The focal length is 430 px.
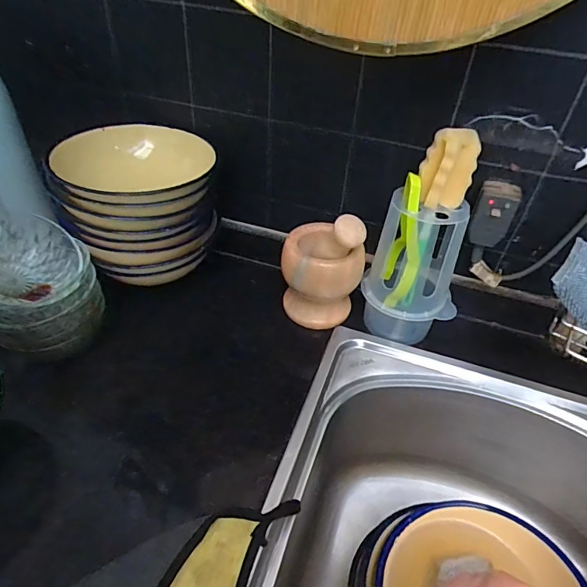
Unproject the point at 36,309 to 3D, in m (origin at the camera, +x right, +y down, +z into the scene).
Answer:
(-0.256, 0.016, 0.432)

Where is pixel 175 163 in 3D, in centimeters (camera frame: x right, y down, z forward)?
(-14.8, -16.4, 54.6)

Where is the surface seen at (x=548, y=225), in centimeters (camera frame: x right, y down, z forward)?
(30.3, -8.1, 51.5)

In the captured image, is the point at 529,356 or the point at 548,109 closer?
the point at 548,109

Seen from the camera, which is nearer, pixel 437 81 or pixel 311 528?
pixel 437 81

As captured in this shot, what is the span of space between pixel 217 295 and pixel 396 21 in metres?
0.37

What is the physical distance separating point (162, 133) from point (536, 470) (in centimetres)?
65.6

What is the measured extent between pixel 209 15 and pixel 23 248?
1.111 feet

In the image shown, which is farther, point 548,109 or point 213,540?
point 548,109

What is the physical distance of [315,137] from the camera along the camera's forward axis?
21.73 inches

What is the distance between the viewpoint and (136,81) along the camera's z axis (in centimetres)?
60.7

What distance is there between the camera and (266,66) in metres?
0.51

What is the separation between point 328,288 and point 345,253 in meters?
0.05

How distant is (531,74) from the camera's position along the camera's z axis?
0.43m

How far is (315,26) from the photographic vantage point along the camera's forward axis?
0.35 m

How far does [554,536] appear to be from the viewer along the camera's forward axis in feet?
1.84

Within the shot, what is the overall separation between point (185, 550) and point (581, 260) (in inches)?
17.37

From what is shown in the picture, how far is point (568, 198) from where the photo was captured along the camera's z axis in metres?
0.48

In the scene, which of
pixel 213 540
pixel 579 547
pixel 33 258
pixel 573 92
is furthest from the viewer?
pixel 579 547

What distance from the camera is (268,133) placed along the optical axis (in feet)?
1.87

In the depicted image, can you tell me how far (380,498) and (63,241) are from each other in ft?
1.73

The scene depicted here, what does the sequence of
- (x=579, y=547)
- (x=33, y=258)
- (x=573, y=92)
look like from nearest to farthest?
(x=573, y=92), (x=33, y=258), (x=579, y=547)

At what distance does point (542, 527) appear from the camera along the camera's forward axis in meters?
0.57
